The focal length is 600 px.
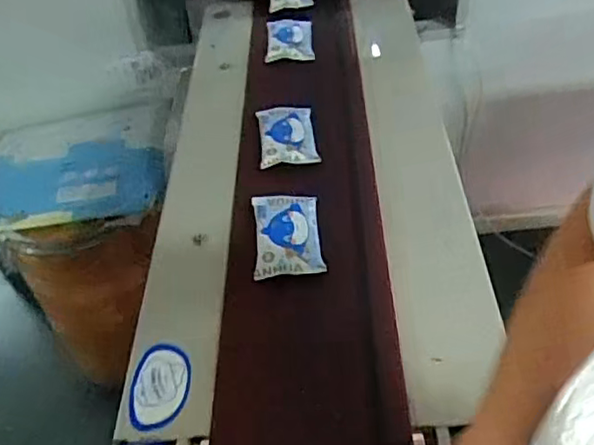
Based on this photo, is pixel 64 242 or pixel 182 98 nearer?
pixel 64 242

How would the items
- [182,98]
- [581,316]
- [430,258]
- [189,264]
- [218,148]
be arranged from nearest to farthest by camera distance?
[581,316] → [189,264] → [218,148] → [182,98] → [430,258]

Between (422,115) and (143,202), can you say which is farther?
(422,115)

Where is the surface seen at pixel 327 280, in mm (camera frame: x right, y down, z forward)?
(38, 72, 751)

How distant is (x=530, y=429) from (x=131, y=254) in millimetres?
988

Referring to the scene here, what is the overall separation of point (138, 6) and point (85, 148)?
35.6 centimetres

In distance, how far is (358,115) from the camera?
1.303 meters

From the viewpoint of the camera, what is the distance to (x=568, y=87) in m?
1.703

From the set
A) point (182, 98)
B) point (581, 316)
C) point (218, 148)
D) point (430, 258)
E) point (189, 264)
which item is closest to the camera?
point (581, 316)

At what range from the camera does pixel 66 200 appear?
48.05 inches

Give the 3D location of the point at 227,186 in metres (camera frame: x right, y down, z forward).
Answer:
(-0.150, -0.078, 1.290)

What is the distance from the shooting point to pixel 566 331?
17.53 inches

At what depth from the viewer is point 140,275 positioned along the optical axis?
1348 millimetres

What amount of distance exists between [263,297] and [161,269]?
13.3 cm

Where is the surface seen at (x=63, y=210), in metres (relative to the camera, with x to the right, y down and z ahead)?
(-0.474, -0.024, 1.215)

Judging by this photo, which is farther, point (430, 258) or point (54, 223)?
point (430, 258)

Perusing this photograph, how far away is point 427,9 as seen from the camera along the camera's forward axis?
1.416 meters

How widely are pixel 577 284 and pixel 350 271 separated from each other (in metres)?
0.341

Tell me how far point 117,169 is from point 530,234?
130.5cm

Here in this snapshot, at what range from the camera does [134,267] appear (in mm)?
1326

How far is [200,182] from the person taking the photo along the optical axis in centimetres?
126.3

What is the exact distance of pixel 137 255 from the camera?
1.292 metres

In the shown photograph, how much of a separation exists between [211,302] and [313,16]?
708mm
